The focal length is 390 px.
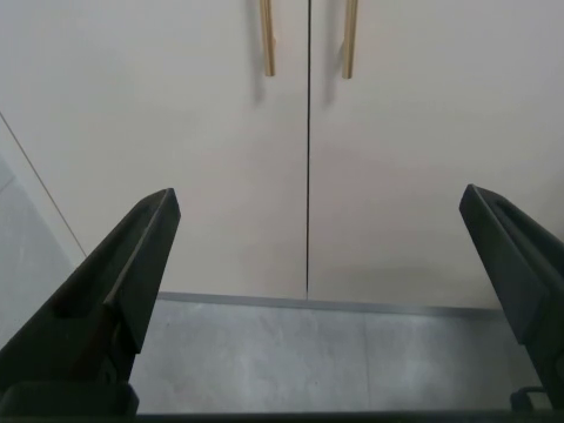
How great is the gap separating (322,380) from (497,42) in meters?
0.64

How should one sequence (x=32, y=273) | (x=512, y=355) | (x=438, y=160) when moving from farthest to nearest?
1. (x=512, y=355)
2. (x=32, y=273)
3. (x=438, y=160)

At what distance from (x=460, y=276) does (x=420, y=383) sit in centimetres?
24.3

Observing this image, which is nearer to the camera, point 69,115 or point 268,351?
point 69,115

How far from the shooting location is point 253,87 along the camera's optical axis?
1.415 ft

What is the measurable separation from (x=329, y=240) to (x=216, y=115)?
268 millimetres

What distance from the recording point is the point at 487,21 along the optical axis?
361 millimetres

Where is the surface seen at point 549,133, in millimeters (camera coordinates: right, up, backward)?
(319, 93, -442)

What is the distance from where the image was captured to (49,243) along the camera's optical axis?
0.65m

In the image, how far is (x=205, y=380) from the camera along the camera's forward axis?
0.76 m

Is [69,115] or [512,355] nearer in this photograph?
[69,115]

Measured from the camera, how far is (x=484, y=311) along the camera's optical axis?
822 millimetres

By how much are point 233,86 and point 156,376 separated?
0.60m

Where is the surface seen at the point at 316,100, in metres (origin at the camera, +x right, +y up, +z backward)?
(0.040, 0.126, -0.436)

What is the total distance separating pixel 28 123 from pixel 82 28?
164 millimetres

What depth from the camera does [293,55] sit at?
0.40 m

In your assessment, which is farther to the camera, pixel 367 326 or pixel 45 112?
pixel 367 326

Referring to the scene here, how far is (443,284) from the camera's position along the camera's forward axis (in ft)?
2.22

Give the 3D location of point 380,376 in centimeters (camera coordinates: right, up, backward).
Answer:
(19.6, -32.9, -75.0)

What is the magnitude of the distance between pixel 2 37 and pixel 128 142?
0.16 metres

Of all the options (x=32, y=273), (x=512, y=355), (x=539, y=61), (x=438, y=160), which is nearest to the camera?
(x=539, y=61)

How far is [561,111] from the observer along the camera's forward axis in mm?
421

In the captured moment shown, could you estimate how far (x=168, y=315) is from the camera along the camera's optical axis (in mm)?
854
